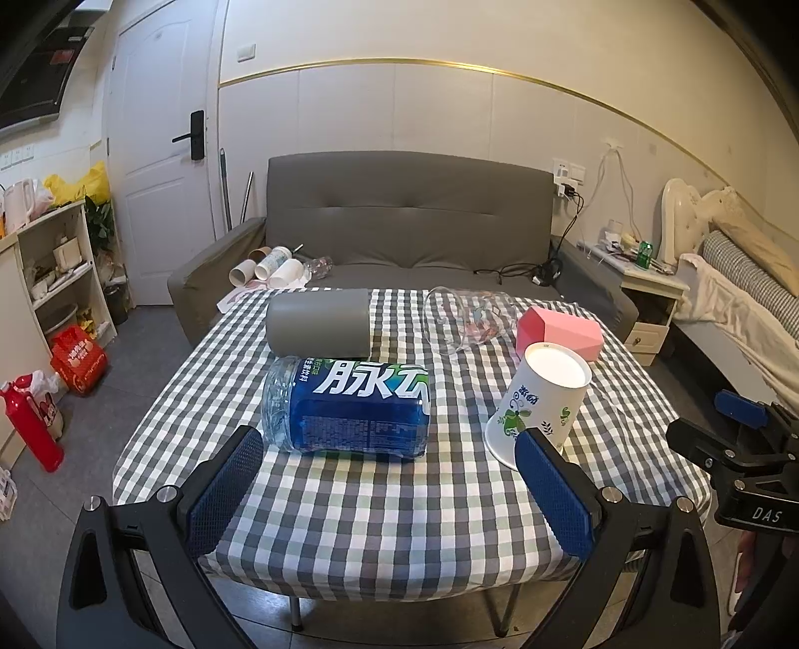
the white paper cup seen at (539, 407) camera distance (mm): 182
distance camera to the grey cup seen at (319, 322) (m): 0.282
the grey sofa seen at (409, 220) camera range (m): 1.087
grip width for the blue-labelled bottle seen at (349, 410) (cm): 6.4
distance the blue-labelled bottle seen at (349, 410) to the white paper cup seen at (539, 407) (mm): 123
